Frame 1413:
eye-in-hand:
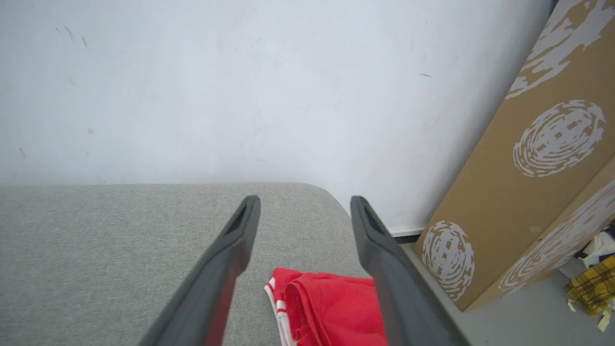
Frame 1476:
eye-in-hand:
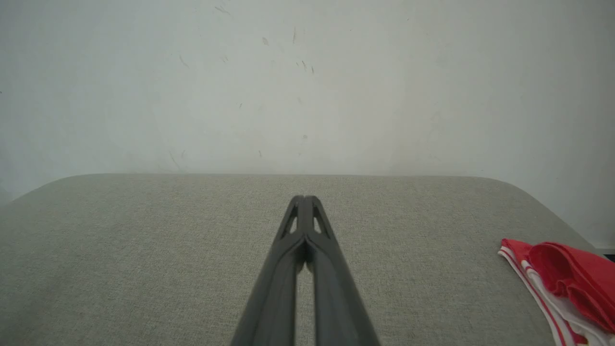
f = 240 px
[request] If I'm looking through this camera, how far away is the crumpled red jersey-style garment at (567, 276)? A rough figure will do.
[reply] 21 cm.
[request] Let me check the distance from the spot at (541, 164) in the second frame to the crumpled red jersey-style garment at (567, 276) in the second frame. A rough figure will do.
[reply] 48 cm.
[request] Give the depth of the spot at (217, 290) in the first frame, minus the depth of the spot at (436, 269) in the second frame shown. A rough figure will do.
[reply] -19 cm.
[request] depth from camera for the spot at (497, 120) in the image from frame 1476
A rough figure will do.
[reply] 52 cm.
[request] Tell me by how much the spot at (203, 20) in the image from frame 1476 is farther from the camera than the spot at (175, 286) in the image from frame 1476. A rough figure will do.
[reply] 24 cm.
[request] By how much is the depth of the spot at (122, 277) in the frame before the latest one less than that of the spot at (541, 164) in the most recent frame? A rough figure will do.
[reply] 31 cm.
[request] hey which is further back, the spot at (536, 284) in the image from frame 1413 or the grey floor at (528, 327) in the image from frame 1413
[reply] The spot at (536, 284) in the image from frame 1413.
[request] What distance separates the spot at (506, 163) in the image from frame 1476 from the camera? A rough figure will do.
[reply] 56 cm.
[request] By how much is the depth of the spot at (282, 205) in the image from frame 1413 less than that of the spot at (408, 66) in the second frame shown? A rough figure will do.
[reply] 8 cm.
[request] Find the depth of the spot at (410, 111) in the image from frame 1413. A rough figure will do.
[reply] 60 cm.
